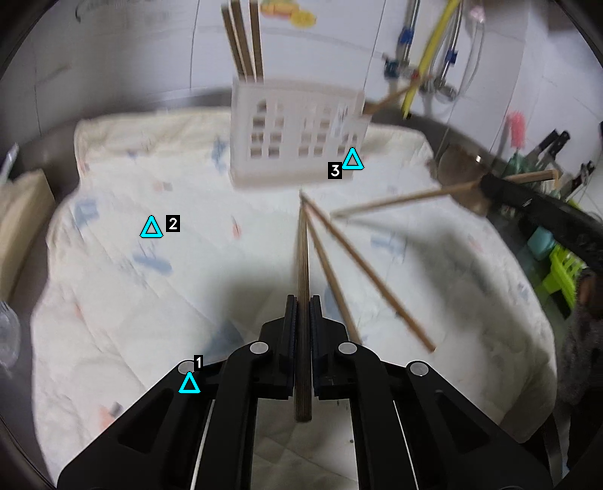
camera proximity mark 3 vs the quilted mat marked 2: The quilted mat marked 2
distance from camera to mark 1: 0.057 m
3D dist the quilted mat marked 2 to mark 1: 0.220 m
